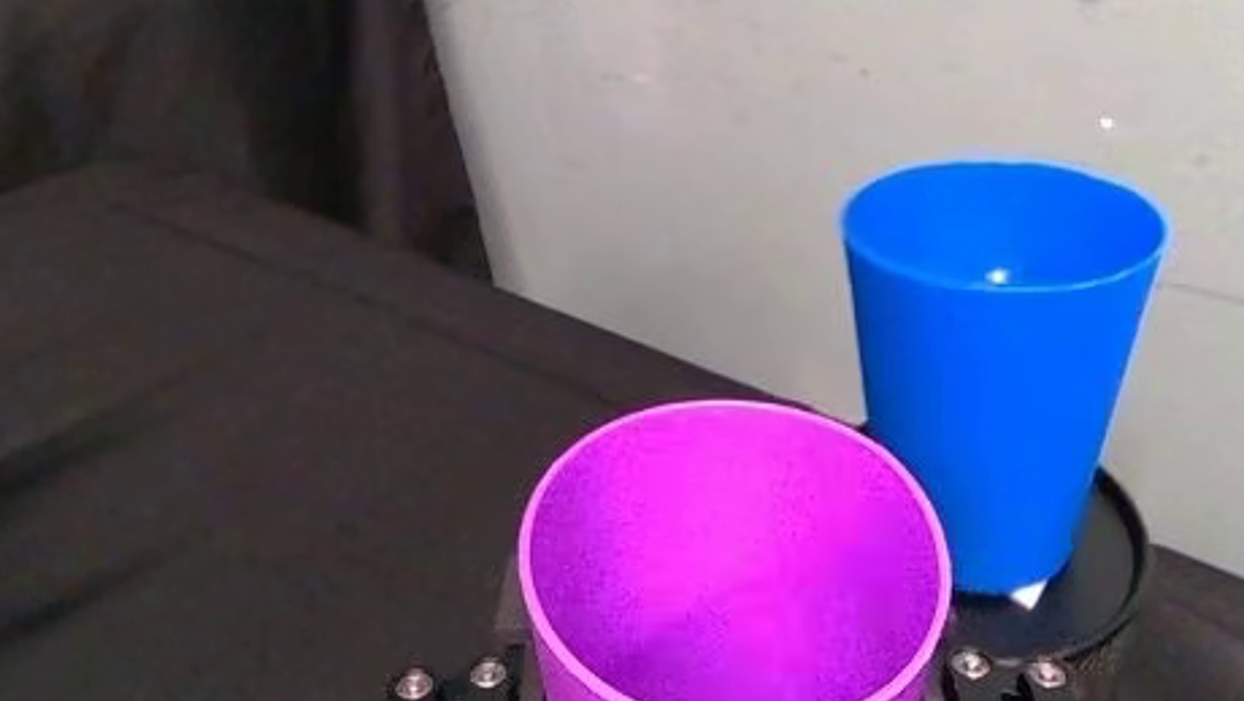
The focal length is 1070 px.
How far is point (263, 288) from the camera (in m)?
0.596
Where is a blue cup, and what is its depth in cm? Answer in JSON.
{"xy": [972, 391], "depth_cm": 20.4}
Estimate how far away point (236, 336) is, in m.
0.550
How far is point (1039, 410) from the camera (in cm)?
20.3
